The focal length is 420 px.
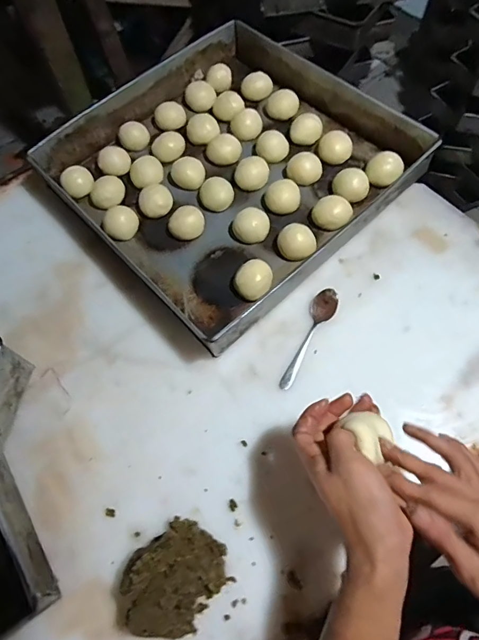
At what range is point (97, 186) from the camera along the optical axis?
1.964ft

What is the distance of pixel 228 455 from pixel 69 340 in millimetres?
245

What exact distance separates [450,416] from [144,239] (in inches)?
17.27

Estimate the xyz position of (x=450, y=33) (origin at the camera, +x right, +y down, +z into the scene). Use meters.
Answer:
(0.966, -1.314, 1.913)

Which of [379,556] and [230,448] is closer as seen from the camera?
[379,556]

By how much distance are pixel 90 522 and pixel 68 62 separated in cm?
128.8

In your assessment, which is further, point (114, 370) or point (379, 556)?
point (114, 370)

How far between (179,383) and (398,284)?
0.970ft

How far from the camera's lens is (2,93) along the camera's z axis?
6.219ft

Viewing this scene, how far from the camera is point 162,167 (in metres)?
0.62

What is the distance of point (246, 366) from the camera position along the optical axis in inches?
19.32

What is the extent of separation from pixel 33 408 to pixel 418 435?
1.348 ft

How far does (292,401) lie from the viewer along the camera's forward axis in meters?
0.47

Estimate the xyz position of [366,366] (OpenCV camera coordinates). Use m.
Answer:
(0.147, 0.054, 0.483)

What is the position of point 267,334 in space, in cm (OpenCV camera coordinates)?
(3.4, 1.7, 50.5)

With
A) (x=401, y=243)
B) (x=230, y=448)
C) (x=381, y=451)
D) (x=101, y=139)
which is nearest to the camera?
(x=381, y=451)

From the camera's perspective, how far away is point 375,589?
0.28m

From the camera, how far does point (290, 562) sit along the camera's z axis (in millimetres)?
404

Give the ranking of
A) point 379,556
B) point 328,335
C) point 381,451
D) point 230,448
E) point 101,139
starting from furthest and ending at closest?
1. point 101,139
2. point 328,335
3. point 230,448
4. point 381,451
5. point 379,556

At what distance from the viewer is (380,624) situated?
286 millimetres

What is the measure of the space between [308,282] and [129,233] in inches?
9.99

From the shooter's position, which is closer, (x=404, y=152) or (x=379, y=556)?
(x=379, y=556)

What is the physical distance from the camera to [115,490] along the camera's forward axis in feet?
1.47
